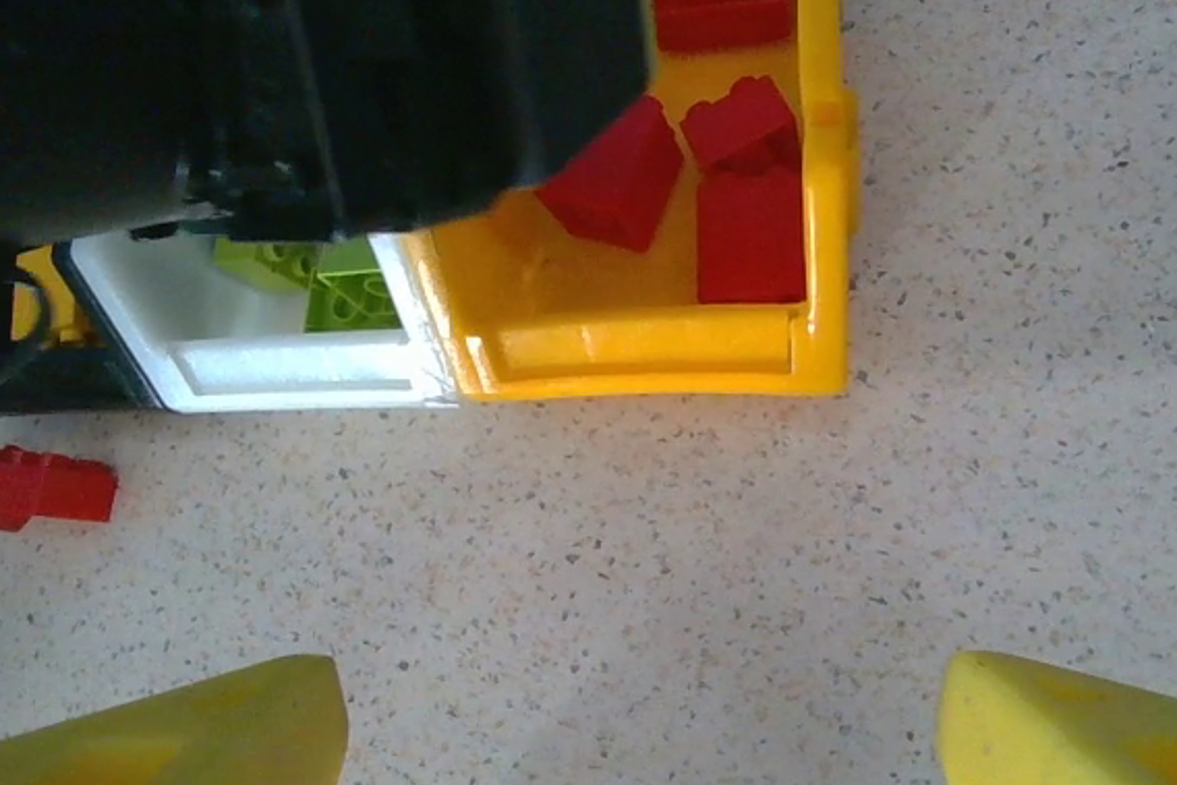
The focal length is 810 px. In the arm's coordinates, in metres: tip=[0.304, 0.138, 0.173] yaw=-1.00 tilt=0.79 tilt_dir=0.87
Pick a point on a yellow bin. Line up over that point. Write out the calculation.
Yellow bin: at (645, 357)
Spot straight below the gripper: (792, 660)
Offset right in the image ≈ -0.033 m
Offset up in the image ≈ 0.086 m
Image right, in the arm's axes = (cos(yaw), sin(yaw)) = (cos(-1.00), sin(-1.00)) = (0.540, -0.841)
Image up, in the arm's axes = (-sin(yaw), cos(yaw)) = (0.841, 0.540)
Move = offset right × image right + offset up × image up = -0.033 × (0.540, -0.841) + 0.086 × (0.841, 0.540) = (0.055, 0.074) m
Goal = tip + move = (0.304, 0.138) + (0.055, 0.074) = (0.359, 0.212) m
Length of the move = √(0.055² + 0.074²) = 0.092 m
Lined up before moving (within 0.02 m)? 0.092 ≥ 0.02, so no
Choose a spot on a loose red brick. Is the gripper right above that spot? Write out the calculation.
Loose red brick: at (34, 485)
Spot straight below the gripper: (792, 660)
Offset right in the image ≈ -0.278 m
Offset up in the image ≈ 0.062 m
Image right, in the arm's axes = (cos(yaw), sin(yaw)) = (cos(-1.00), sin(-1.00)) = (0.540, -0.841)
Image up, in the arm's axes = (-sin(yaw), cos(yaw)) = (0.841, 0.540)
Move = offset right × image right + offset up × image up = -0.278 × (0.540, -0.841) + 0.062 × (0.841, 0.540) = (-0.098, 0.267) m
Goal = tip + move = (0.304, 0.138) + (-0.098, 0.267) = (0.206, 0.405) m
Length of the move = √((-0.098)² + 0.267²) = 0.284 m
Lined up (within 0.02 m)? 0.284 ≥ 0.02, so no
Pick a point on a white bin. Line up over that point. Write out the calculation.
White bin: at (272, 371)
Spot straight below the gripper: (792, 660)
Offset right in the image ≈ -0.164 m
Offset up in the image ≈ 0.094 m
Image right, in the arm's axes = (cos(yaw), sin(yaw)) = (cos(-1.00), sin(-1.00)) = (0.540, -0.841)
Image up, in the arm's axes = (-sin(yaw), cos(yaw)) = (0.841, 0.540)
Move = offset right × image right + offset up × image up = -0.164 × (0.540, -0.841) + 0.094 × (0.841, 0.540) = (-0.010, 0.189) m
Goal = tip + move = (0.304, 0.138) + (-0.010, 0.189) = (0.294, 0.327) m
Length of the move = √((-0.010)² + 0.189²) = 0.189 m
Lined up before moving (within 0.02 m)? 0.189 ≥ 0.02, so no
